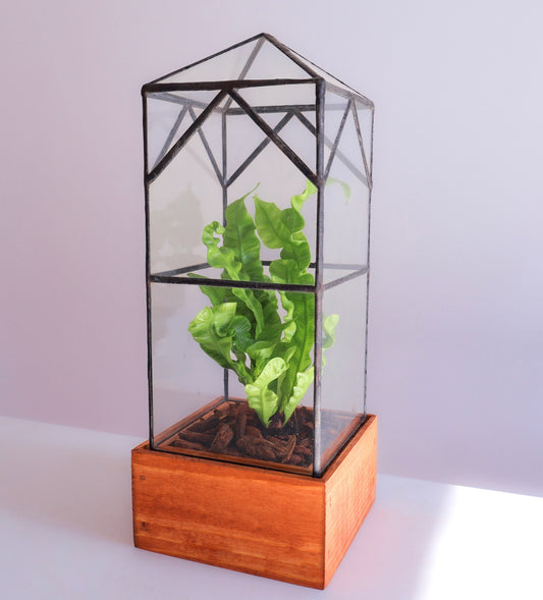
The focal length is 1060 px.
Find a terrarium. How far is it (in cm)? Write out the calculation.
Position in the image: (256, 262)
Edges: (256, 38), (272, 576)
Apparent span = √((272 − 256)² + (576 − 38)²) = 538 px
True span ≈ 44.4 cm
Distance = focal length × true span ÷ apparent span = 1060 × 44.4 ÷ 538 = 87.5 cm
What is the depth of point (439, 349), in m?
1.14
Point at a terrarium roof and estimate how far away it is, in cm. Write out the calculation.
Position in the image: (252, 70)
Edges: (144, 87), (370, 101)
Apparent span = √((370 − 144)² + (101 − 87)²) = 226 px
True span ≈ 18.0 cm
Distance = focal length × true span ÷ apparent span = 1060 × 18.0 ÷ 226 = 84.4 cm
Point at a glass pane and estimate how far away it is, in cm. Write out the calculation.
Position in the image: (342, 366)
Edges: (324, 468), (350, 280)
Apparent span = √((350 − 324)² + (468 − 280)²) = 190 px
True span ≈ 15.9 cm
Distance = focal length × true span ÷ apparent span = 1060 × 15.9 ÷ 190 = 88.7 cm
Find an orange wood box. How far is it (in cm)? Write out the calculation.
Position in the image: (255, 510)
Edges: (134, 510), (369, 508)
Apparent span = √((369 − 134)² + (510 − 508)²) = 235 px
True span ≈ 18.3 cm
Distance = focal length × true span ÷ apparent span = 1060 × 18.3 ÷ 235 = 82.5 cm
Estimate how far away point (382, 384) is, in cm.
117.1
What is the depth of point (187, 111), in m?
0.88
